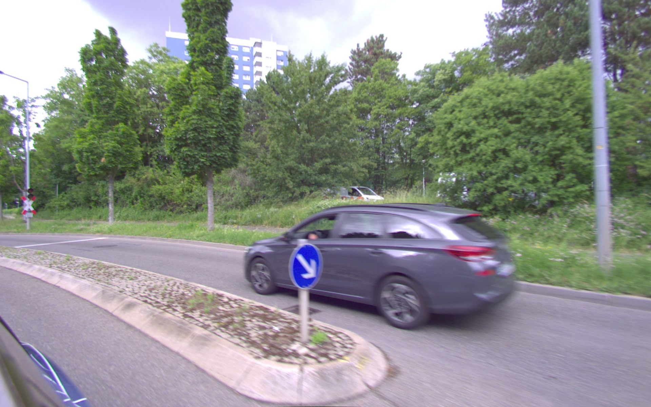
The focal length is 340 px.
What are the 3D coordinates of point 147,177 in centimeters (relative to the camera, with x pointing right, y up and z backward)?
(-1330, 184, -2602)

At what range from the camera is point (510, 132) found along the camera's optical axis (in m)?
11.4

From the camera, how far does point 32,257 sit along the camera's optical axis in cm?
953

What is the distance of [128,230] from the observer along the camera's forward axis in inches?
726

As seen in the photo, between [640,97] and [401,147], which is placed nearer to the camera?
[640,97]

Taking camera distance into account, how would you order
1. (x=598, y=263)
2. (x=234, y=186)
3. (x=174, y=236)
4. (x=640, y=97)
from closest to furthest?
1. (x=598, y=263)
2. (x=640, y=97)
3. (x=174, y=236)
4. (x=234, y=186)

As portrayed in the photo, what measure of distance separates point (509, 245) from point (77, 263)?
29.3 feet

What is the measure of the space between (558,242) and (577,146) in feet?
28.4

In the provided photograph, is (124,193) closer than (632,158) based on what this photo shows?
No

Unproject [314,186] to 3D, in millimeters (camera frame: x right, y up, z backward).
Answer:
(-401, 997, -21736)

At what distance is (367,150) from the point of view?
106 feet

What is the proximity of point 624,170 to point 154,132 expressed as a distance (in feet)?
98.2

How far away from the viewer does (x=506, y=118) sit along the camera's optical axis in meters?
11.3

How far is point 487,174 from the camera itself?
493 inches

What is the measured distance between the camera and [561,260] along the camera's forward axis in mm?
3041

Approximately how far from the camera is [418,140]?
29.4 metres

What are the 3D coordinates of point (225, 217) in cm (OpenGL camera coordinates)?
(-586, -94, -2081)

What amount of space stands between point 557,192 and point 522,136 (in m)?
2.02

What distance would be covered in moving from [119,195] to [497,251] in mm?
31516

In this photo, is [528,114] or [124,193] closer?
[528,114]

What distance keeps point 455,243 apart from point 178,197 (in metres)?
24.5

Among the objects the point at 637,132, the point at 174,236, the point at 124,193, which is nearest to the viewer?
the point at 637,132

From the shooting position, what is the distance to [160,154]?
30478 millimetres
